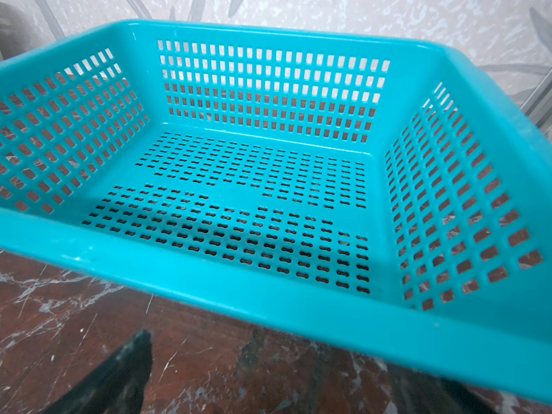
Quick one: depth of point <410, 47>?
The camera is 0.230 meters from point <410, 47>.
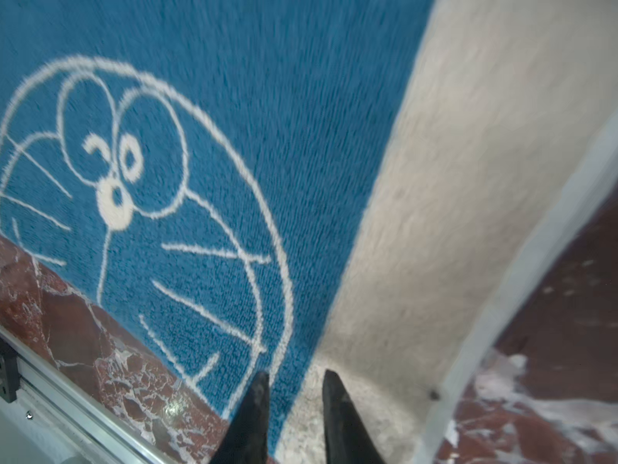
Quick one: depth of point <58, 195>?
The camera is 0.145 meters from point <58, 195>.
